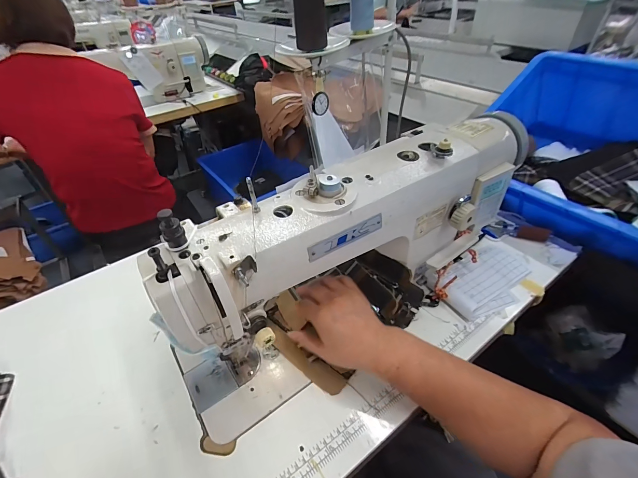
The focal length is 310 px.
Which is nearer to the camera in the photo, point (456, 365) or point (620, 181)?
point (456, 365)

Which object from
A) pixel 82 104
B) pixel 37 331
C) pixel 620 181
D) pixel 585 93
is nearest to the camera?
pixel 37 331

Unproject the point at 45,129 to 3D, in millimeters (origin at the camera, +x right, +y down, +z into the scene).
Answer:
(-764, -307, 876)

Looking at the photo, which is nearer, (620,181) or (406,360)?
(406,360)

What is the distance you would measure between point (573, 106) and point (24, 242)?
166.9 cm

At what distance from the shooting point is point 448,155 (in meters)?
0.405

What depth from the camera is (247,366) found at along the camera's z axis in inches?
17.47

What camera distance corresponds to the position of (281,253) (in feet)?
1.052

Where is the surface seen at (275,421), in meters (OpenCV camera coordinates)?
(-0.054, 0.226, 0.388)

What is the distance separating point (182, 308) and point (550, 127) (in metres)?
0.947

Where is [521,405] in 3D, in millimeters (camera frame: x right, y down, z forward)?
(216, 178, 334)

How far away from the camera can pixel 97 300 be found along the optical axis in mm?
585

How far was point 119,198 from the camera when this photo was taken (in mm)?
1037

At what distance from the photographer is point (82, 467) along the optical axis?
35.9 cm

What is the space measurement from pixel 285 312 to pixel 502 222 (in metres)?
0.460

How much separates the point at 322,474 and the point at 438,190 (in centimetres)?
37.3

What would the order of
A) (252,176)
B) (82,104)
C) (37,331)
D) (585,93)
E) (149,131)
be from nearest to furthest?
1. (37,331)
2. (585,93)
3. (82,104)
4. (149,131)
5. (252,176)

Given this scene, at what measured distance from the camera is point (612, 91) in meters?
0.656

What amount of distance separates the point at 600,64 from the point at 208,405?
96.1 centimetres

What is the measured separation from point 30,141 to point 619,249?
138.2cm

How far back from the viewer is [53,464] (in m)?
0.362

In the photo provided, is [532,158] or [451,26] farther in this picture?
[451,26]

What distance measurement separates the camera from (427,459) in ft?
1.621
